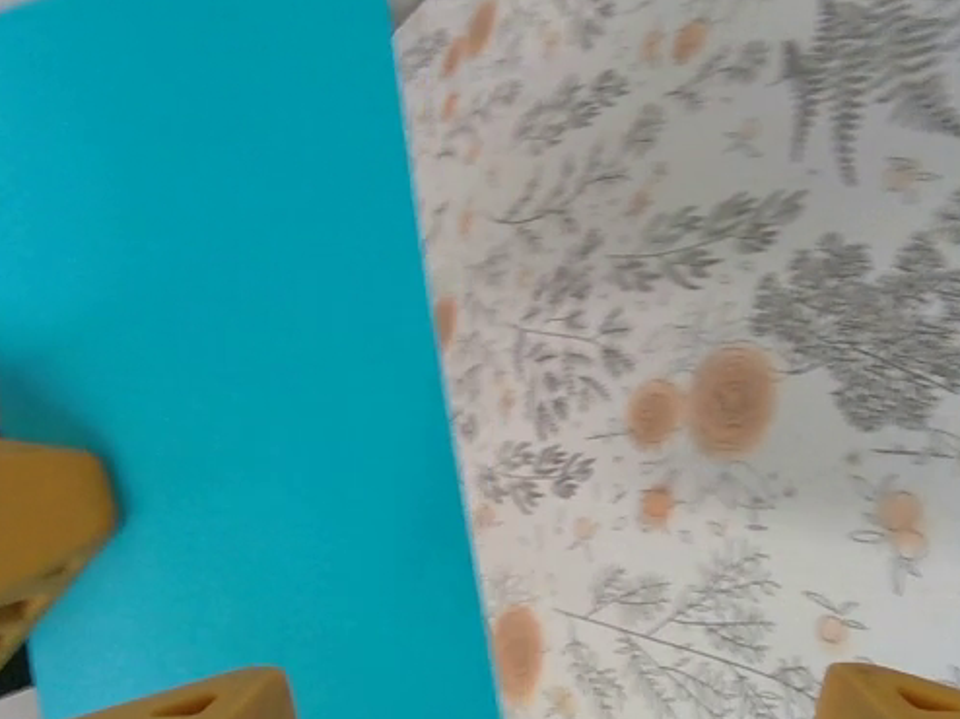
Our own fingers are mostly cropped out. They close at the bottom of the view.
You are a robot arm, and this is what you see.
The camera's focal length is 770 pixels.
> How much should the claw move across and up or down to aim at the sheet at [220, 348]? No need to be exact.
6 cm to the left and 3 cm up.
> How far in front of the tool tip does the sheet at [220, 348] sit along the approach axis, ignoring sideways offset? No need to be exact.
6 cm.
